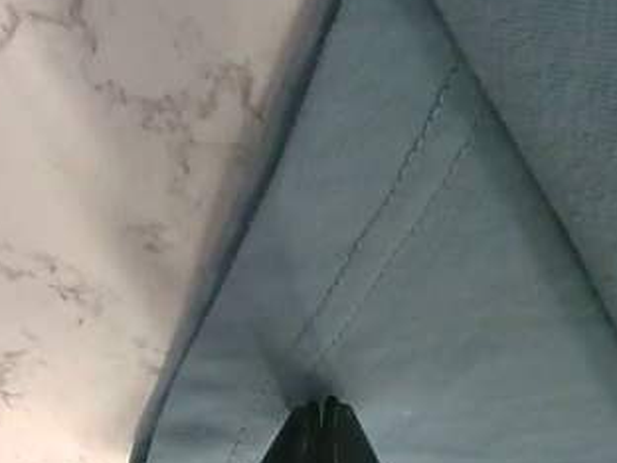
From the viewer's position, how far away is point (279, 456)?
10.9 centimetres

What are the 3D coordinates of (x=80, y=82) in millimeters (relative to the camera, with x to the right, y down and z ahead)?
(-29, -19, 101)

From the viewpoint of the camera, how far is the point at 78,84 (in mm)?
101

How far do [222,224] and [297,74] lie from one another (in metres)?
0.029

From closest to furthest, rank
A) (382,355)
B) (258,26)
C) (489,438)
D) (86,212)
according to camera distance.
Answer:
(258,26) < (86,212) < (382,355) < (489,438)

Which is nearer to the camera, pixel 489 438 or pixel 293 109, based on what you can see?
pixel 293 109

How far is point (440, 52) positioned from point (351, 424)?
61mm

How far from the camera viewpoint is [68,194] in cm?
11.4

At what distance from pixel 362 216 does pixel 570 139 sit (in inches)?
1.24

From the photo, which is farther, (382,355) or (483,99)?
(382,355)

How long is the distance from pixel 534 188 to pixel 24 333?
8.9cm

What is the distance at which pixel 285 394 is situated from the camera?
0.148 metres

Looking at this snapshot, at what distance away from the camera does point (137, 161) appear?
109 mm

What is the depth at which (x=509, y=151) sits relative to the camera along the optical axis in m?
0.108

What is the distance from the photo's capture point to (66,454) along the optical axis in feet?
0.546

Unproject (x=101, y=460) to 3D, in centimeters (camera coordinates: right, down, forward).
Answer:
(-4.6, 5.1, 16.9)

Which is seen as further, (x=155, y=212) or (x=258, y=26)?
(x=155, y=212)

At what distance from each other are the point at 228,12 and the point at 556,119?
42mm

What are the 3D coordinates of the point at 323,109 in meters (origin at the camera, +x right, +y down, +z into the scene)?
(0.002, -0.015, 0.103)

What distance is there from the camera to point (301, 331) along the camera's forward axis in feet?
0.441

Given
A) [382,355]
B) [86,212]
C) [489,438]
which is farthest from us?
[489,438]

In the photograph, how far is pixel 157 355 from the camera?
0.465 feet

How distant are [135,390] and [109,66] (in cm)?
7.3
